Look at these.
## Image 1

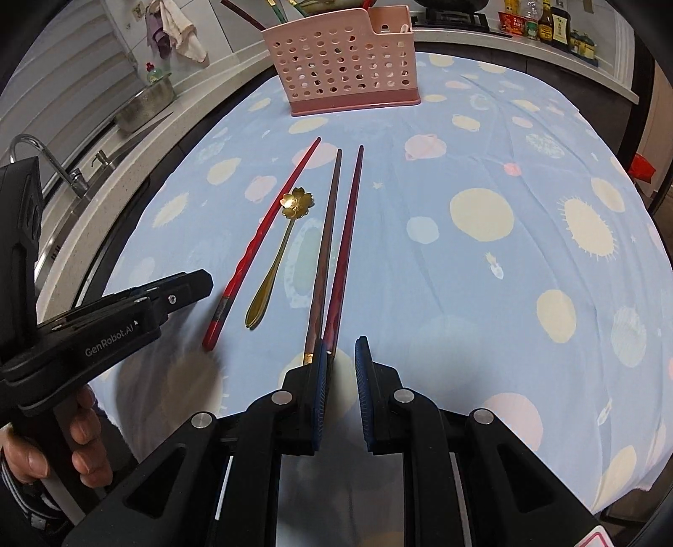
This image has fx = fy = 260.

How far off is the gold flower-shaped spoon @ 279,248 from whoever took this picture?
19.1 centimetres

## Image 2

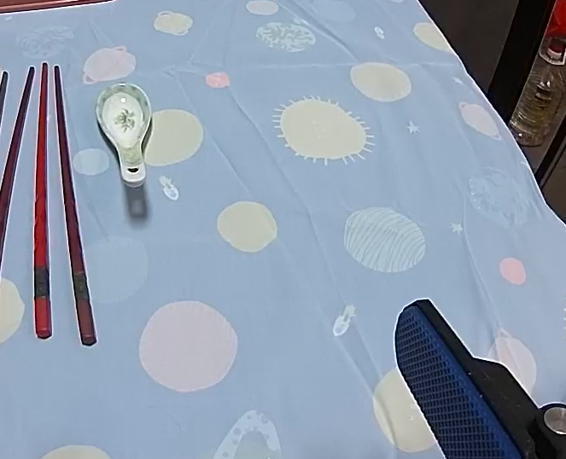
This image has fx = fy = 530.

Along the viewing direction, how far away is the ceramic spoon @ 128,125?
33.4 centimetres

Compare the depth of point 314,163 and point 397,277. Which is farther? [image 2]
Point 314,163

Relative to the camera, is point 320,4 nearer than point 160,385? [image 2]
No

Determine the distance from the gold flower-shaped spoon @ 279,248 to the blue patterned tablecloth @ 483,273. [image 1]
14.4 centimetres

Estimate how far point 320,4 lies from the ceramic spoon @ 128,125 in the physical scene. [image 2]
25.1 centimetres

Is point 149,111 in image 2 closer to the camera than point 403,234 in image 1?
No

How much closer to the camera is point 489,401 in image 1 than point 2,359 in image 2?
11.5 centimetres

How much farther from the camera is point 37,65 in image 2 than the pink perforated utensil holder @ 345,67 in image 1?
13.0 centimetres

